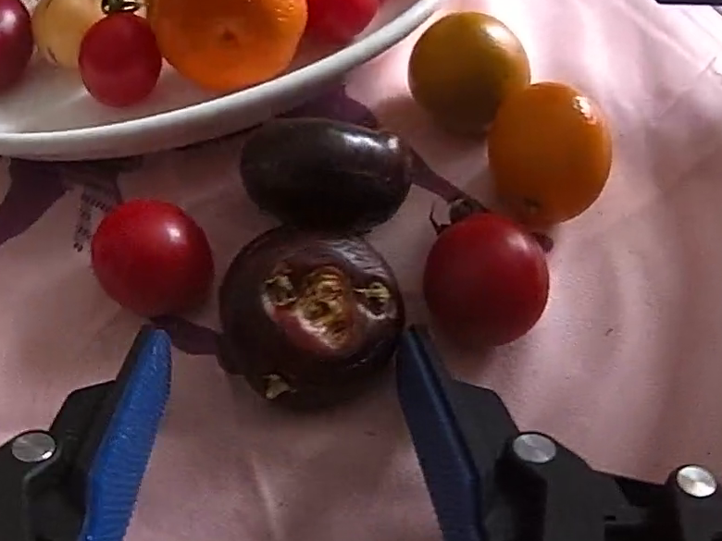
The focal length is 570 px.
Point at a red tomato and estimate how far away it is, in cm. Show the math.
Position in the image: (152, 257)
Opposite edges: (91, 258), (213, 258)
Size in the image = 213 - 91 = 122 px
Real size: about 3.0 cm
Depth = focal length * real size / size in the image = 570 * 3.0 / 122 = 14.0 cm
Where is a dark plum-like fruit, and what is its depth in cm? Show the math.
Position in the image: (327, 175)
Opposite edges: (240, 167), (413, 181)
Size in the image = sqrt((413 - 240)^2 + (181 - 167)^2) = 174 px
Real size: about 4.1 cm
Depth = focal length * real size / size in the image = 570 * 4.1 / 174 = 13.4 cm
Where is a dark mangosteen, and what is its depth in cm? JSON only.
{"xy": [309, 317], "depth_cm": 11.5}
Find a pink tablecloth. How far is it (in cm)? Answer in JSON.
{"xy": [705, 165], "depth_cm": 14.8}
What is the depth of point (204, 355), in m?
0.137
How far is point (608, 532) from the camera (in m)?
0.061
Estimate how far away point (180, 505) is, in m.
0.114
